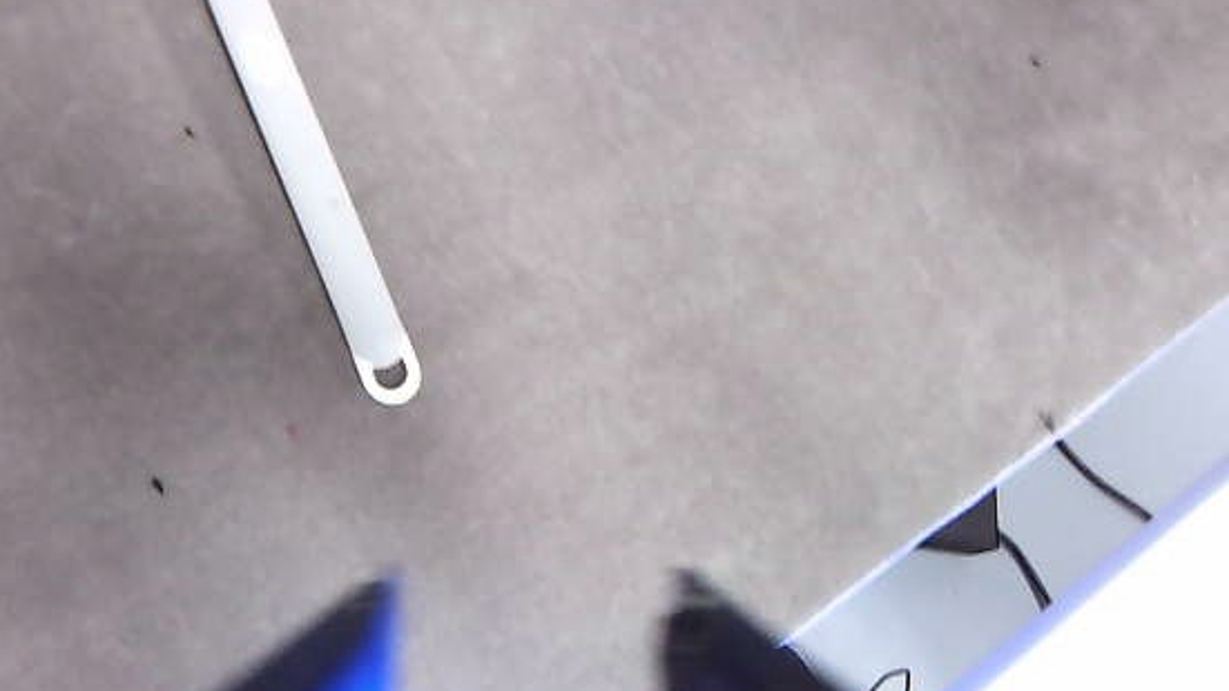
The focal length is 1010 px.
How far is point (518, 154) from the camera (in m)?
0.369
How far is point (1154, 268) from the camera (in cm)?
41.5
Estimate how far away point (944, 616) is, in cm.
117.4
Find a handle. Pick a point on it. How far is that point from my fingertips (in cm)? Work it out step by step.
Where the fingertips would meet: at (531, 604), depth ≈ 13.3 cm
Handle: at (295, 137), depth ≈ 34.0 cm
Forward = object depth − fingertip depth = 34.0 − 13.3 = 20.7 cm
Right of the fingertips ≈ -7.9 cm
Down from the fingertips ≈ -11.5 cm
Straight-line distance = √(forward² + right² + down²) = √(20.7² + (-7.9)² + (-11.5)²) = 25.0 cm
